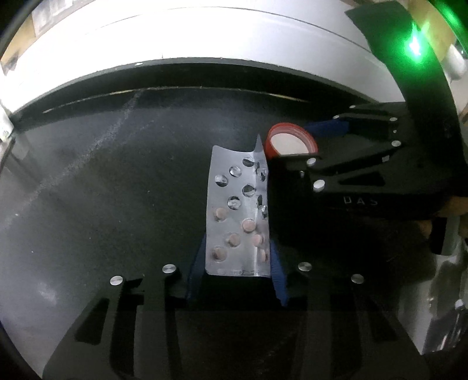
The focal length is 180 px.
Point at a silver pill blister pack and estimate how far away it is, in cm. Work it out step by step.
Position in the image: (238, 213)
Edge pixels: (206, 207), (267, 206)
Size in the image = √((267 − 206)² + (207 − 206)²) = 61 px
True size ≈ 4.5 cm
Depth = focal length × true size / size in the image = 180 × 4.5 / 61 = 13.3 cm
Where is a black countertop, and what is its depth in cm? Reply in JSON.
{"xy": [102, 190], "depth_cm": 13.4}
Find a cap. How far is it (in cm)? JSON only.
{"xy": [289, 143], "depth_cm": 15.9}
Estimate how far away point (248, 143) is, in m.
0.171
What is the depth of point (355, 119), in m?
0.128
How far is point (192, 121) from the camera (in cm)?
17.8
